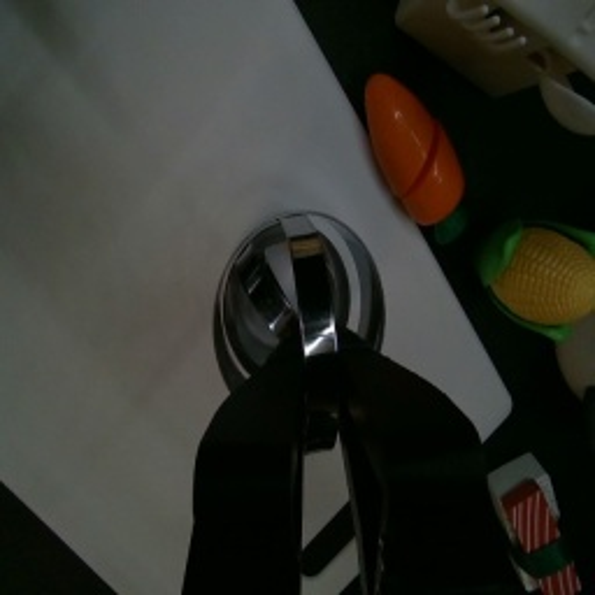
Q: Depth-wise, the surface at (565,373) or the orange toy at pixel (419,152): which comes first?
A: The orange toy at pixel (419,152) is nearer.
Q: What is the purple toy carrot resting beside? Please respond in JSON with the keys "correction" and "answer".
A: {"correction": "The toy carrot is orange, not purple.", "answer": "It is resting beside the white board."}
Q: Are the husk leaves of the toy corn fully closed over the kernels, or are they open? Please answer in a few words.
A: Open, with kernels exposed
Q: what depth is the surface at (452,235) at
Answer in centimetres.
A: I'd estimate 22 cm.
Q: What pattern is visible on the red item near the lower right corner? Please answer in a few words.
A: White stripes
